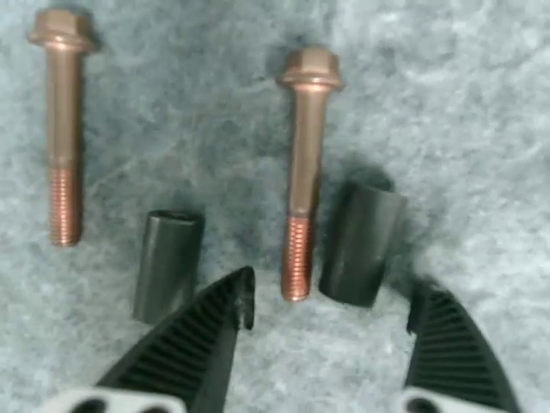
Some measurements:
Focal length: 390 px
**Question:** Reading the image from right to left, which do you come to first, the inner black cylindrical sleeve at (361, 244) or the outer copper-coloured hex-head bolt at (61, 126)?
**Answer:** the inner black cylindrical sleeve

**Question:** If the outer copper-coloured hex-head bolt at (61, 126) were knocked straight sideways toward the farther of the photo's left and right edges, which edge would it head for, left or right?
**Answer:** right

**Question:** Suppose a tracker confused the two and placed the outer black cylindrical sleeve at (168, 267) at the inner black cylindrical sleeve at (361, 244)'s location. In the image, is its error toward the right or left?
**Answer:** right

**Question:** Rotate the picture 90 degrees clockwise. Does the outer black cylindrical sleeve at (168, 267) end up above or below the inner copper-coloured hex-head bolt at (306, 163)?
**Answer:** above

